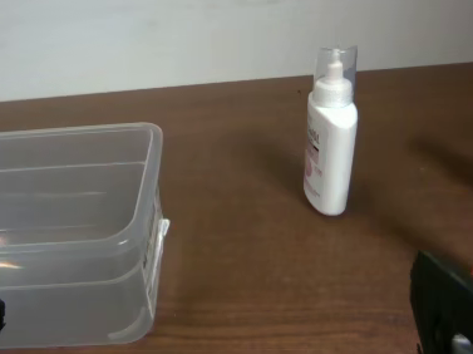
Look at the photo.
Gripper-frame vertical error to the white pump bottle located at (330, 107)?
It's 38 mm down in the gripper's frame.
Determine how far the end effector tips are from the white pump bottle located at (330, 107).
My estimate: 243 mm.
